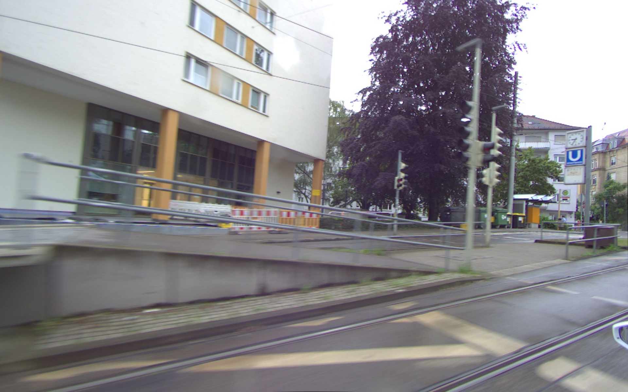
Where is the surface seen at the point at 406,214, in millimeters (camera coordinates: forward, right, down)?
(36065, 10038, 1685)

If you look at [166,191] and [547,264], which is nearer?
[547,264]

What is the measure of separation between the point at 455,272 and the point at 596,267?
4.38 meters

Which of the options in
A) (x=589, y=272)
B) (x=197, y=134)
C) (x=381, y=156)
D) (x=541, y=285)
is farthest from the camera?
(x=381, y=156)

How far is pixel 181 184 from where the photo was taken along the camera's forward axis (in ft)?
77.2

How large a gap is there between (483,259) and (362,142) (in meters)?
16.2

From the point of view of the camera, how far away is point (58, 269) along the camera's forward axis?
12.7ft

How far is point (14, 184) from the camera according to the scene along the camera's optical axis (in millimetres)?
13363

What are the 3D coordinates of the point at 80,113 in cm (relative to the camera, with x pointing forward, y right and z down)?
(1519, -1111, -384)

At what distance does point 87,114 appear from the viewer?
15443 mm

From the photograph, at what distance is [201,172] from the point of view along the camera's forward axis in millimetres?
20675

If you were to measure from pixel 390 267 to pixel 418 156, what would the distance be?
1582cm

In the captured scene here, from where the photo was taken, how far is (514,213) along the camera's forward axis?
25.2m

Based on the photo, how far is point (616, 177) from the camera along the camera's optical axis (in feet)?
220

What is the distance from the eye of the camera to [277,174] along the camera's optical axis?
26.6m

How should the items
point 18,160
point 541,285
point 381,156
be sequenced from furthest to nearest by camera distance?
point 381,156, point 18,160, point 541,285

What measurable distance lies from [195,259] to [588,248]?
13769 mm

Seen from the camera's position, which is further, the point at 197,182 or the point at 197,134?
the point at 197,182

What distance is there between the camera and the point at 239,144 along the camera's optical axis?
2113 centimetres

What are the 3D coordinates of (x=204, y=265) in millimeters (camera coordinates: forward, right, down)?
(5082, -1766, 1025)

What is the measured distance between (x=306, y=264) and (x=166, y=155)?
42.8 feet

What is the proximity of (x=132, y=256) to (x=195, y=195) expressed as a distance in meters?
19.0

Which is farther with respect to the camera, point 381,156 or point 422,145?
point 381,156
